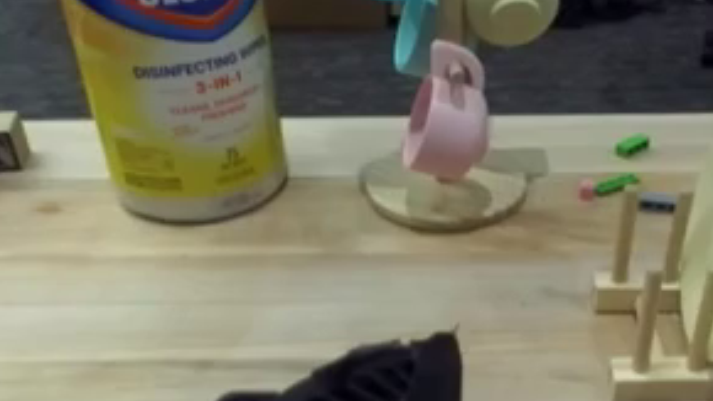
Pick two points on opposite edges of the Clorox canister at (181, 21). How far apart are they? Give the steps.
Physical size ≈ 10.3 cm
Opposite edges: (70, 36), (262, 11)
Apparent size = √((262 − 70)² + (36 − 11)²) = 194 px
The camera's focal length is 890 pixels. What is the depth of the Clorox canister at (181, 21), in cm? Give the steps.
Depth = focal length × physical size / apparent size = 890 × 10.3 / 194 = 47.3 cm
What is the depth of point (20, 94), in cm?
277.7
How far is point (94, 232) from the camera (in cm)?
54.0
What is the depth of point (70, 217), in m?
0.55
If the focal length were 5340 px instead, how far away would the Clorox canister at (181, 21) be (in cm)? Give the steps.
Depth = focal length × physical size / apparent size = 5340 × 10.3 / 194 = 283.5 cm
